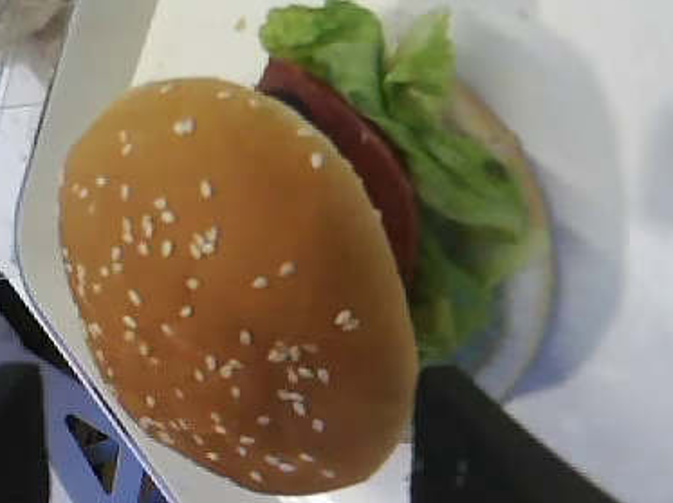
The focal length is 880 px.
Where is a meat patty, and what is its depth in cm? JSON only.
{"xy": [287, 82], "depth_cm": 18.4}
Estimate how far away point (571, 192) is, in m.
0.186
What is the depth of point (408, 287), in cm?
17.7
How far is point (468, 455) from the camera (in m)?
0.092
